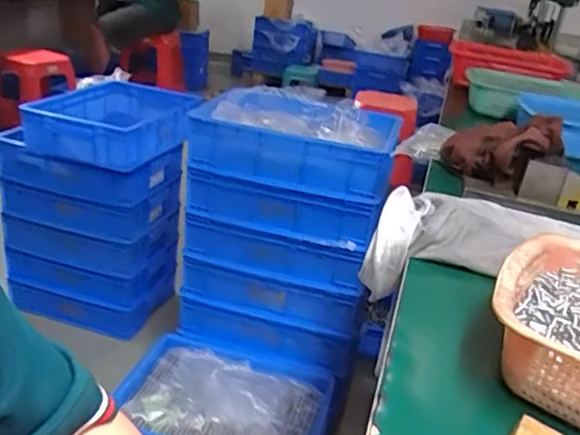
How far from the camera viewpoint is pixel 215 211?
1.15 m

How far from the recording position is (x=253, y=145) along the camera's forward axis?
41.83 inches

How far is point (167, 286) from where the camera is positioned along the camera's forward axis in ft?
5.37

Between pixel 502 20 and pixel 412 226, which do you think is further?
pixel 502 20

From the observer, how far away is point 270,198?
111.5cm

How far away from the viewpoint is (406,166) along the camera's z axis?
1.00 meters

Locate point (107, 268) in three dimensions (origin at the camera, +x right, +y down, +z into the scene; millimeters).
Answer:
(-433, 122, 1414)

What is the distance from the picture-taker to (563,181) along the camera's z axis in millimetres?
774

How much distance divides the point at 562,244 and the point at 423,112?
2.25 meters

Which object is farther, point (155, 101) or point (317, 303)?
point (155, 101)

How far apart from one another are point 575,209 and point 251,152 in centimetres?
53.8

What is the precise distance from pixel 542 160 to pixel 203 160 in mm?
596

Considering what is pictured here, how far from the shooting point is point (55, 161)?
4.406 ft

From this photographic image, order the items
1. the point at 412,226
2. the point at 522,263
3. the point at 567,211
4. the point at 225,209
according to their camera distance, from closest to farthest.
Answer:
the point at 522,263 < the point at 412,226 < the point at 567,211 < the point at 225,209

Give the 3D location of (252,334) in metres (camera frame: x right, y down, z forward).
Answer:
(-0.080, 0.249, 1.259)

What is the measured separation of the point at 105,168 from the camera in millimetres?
1325

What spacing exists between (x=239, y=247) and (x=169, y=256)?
484 mm

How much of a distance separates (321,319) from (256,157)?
1.205 feet

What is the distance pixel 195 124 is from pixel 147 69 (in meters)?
1.88

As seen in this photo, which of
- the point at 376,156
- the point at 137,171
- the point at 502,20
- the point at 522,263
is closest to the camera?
the point at 522,263

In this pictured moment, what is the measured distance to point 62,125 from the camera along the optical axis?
1266 millimetres

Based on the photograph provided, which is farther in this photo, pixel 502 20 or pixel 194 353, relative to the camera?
pixel 502 20

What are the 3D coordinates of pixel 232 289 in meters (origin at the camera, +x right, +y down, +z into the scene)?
(-0.119, 0.151, 1.238)
